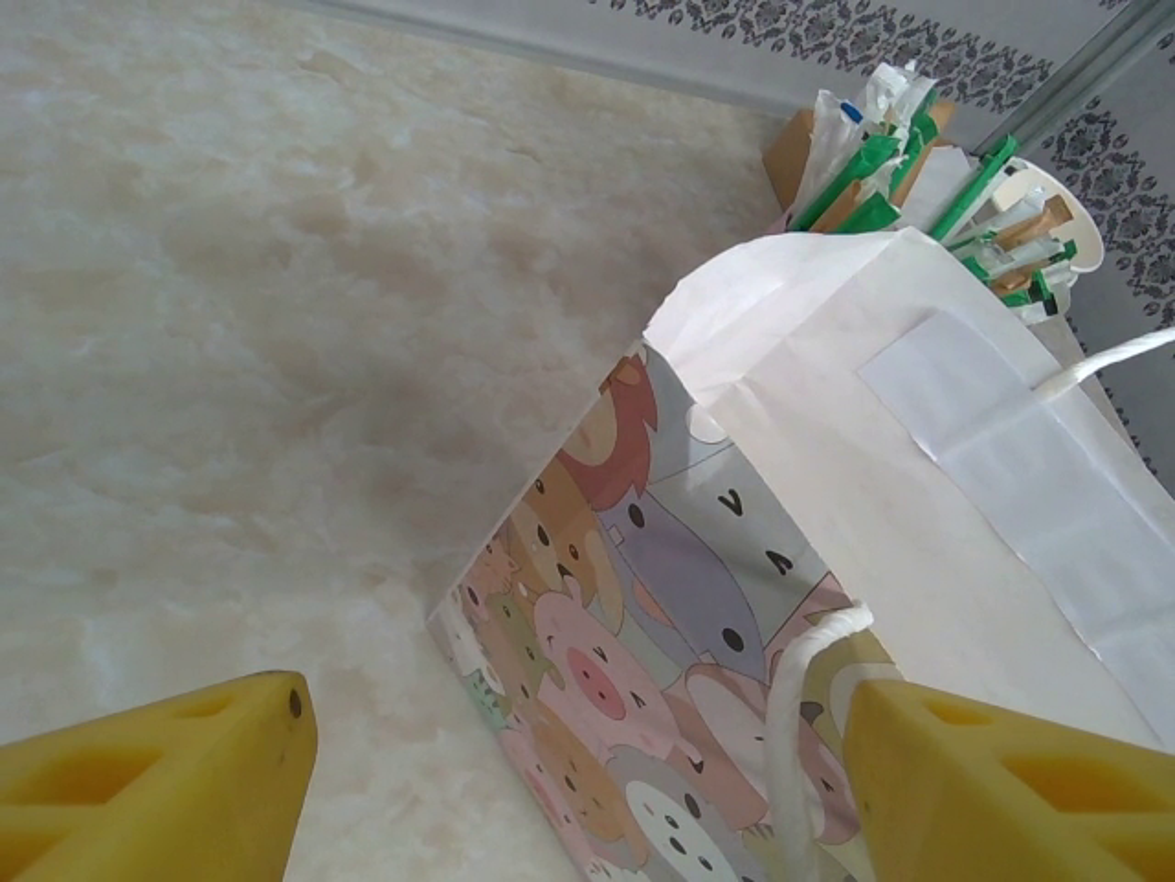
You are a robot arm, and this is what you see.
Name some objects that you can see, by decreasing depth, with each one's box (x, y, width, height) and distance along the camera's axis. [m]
brown cardboard box: [764, 108, 49, 101], 0.650 m
white paper cup: [991, 160, 114, 114], 0.432 m
cartoon animal paper bag: [430, 345, 468, 537], 0.204 m

